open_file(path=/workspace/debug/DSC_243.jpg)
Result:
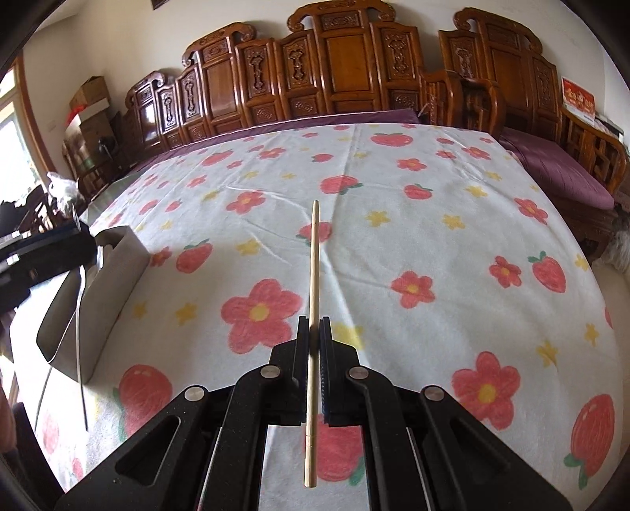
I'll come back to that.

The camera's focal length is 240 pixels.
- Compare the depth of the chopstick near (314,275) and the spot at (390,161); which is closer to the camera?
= chopstick near (314,275)
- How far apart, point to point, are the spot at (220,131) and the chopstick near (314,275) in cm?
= 139.9
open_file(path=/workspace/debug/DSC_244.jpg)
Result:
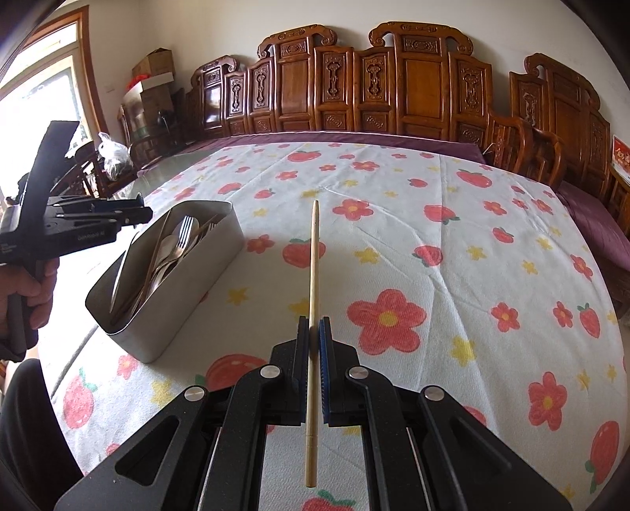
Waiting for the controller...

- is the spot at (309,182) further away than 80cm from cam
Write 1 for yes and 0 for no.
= 0
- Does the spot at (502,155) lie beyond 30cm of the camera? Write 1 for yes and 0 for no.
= 1
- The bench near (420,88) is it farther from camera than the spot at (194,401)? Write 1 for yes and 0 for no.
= 1
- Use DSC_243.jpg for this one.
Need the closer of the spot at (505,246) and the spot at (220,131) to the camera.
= spot at (505,246)
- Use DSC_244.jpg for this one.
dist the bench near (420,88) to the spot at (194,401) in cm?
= 128.9
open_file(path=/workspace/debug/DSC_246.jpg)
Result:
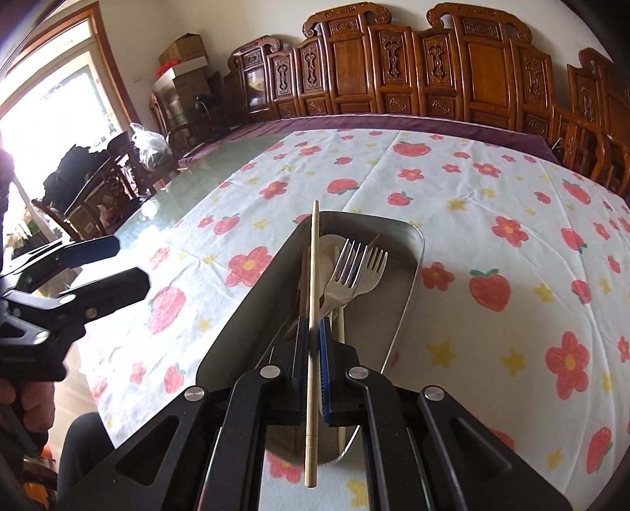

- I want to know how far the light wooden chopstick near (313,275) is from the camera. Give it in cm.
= 14.7
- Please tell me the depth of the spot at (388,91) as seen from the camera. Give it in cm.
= 92.8
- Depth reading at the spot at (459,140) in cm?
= 42.1
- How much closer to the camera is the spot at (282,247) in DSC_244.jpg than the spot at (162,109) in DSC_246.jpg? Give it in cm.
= 97.9
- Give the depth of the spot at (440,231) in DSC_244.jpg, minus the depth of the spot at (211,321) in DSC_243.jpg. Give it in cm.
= 8.8
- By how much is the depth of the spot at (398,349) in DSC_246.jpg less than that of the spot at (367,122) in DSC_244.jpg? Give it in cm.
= 86.2
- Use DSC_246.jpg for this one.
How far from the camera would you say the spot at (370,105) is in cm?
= 102.1
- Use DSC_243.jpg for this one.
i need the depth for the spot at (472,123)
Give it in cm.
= 57.2
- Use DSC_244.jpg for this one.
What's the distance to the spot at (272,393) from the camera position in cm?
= 7.2
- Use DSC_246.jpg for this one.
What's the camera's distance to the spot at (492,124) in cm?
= 72.4
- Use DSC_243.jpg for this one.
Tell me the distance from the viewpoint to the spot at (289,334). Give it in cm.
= 17.1
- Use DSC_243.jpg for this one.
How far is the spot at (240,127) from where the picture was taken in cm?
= 113.7
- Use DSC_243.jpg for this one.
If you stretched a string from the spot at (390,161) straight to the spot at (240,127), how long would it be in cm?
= 113.8
